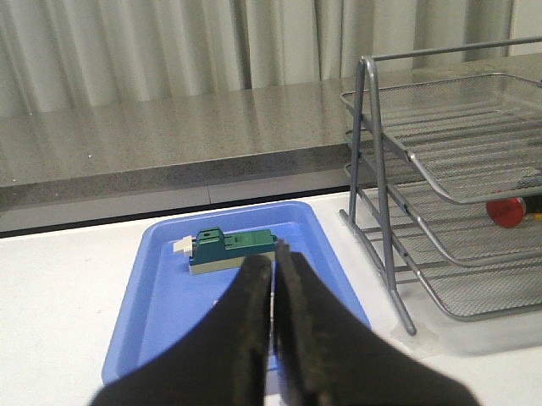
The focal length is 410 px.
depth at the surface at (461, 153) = 20 in
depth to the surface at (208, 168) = 29 in
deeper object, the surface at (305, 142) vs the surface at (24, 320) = the surface at (305, 142)
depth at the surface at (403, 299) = 19 in
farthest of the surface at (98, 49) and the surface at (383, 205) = the surface at (98, 49)
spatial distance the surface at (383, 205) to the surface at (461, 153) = 5 in
